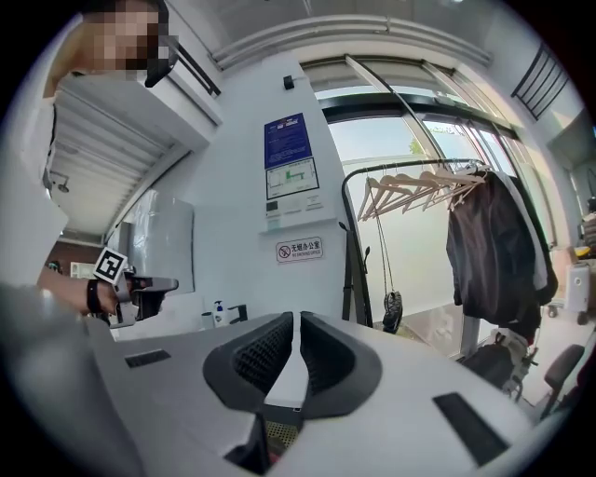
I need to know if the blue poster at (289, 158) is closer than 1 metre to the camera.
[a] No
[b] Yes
[b]
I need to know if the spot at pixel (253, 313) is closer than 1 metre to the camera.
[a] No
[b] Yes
[b]
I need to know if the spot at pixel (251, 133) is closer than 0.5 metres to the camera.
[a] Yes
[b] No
[b]
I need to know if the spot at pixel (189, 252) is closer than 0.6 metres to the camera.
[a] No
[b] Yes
[a]
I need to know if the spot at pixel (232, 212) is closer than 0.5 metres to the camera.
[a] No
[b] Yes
[a]
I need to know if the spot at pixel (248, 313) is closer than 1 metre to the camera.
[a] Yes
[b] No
[a]
